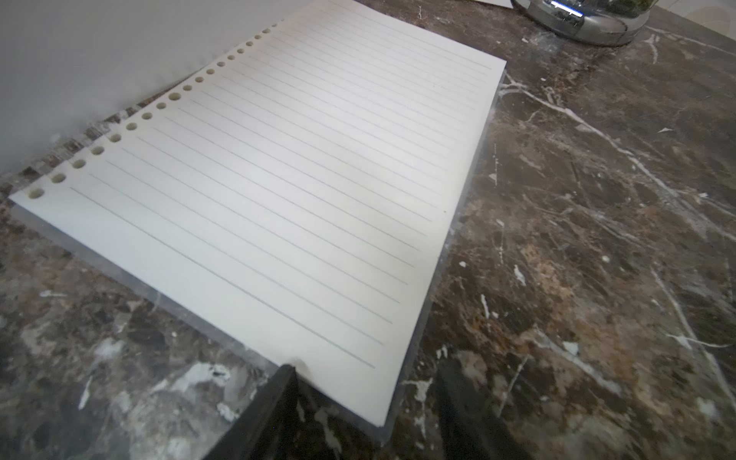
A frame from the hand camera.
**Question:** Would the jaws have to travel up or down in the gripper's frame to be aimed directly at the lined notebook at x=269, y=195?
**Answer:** up

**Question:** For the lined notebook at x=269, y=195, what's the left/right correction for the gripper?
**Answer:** left by 2.0 in

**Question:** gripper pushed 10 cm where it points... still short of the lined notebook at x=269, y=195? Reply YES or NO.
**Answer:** NO

